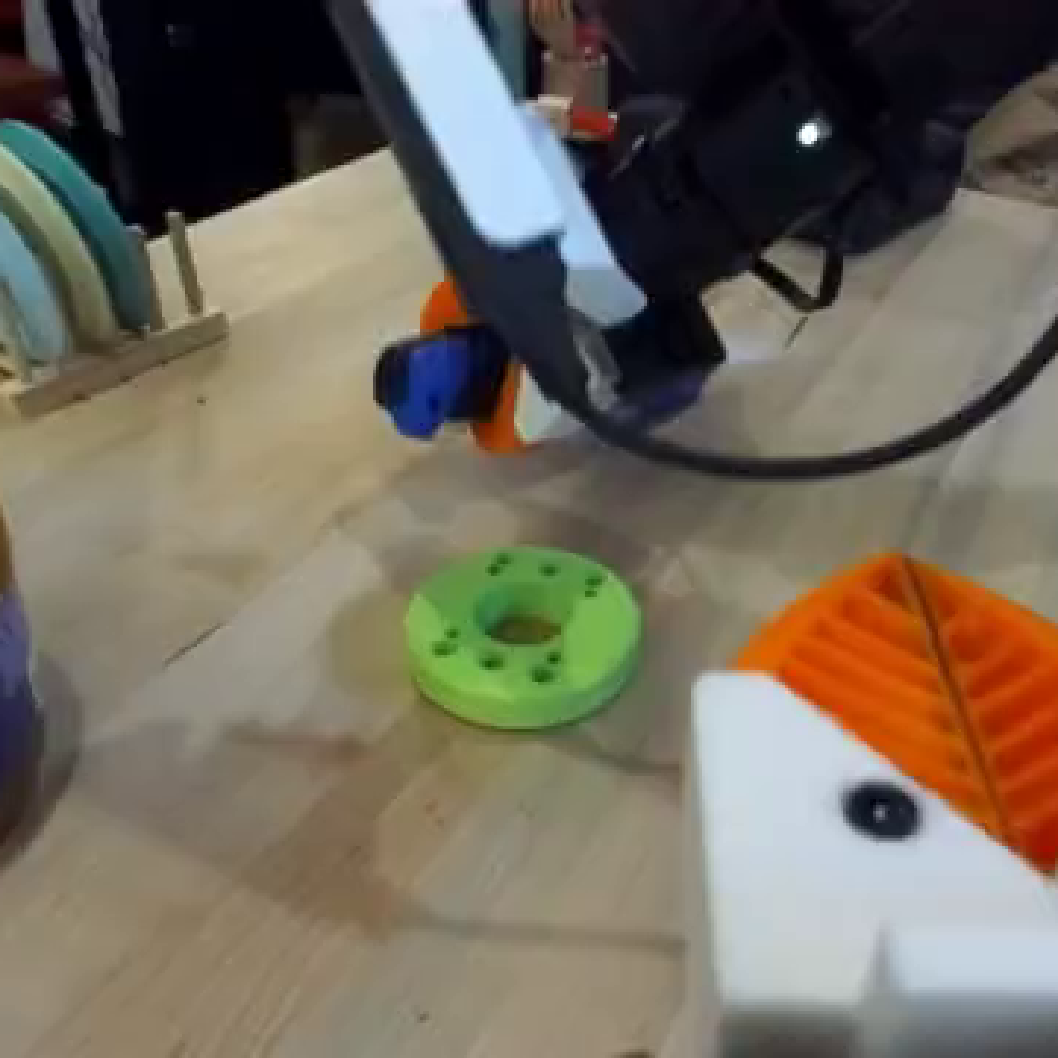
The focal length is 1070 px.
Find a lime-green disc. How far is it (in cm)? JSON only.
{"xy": [521, 615], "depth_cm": 42.6}
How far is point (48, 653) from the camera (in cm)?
40.2
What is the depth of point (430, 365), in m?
0.44
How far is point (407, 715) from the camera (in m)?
0.39
